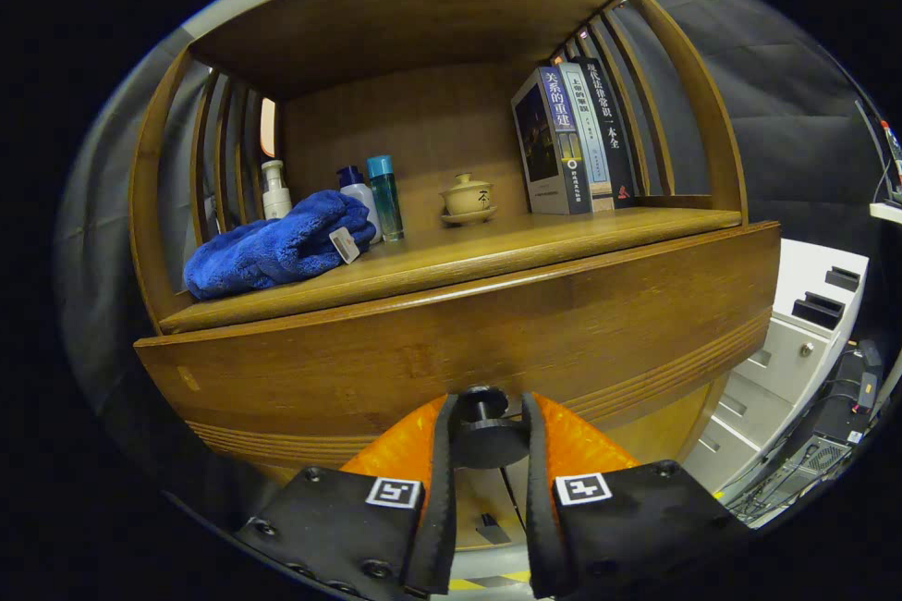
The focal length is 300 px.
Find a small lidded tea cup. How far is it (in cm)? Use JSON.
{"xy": [468, 199], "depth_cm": 45.0}
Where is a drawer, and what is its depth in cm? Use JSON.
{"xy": [464, 342], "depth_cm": 15.7}
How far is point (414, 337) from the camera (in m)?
0.152
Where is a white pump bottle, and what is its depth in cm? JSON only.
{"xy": [274, 190], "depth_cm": 37.0}
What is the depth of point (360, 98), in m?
0.444
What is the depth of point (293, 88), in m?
0.364
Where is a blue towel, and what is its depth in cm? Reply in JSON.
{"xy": [279, 251], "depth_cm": 18.5}
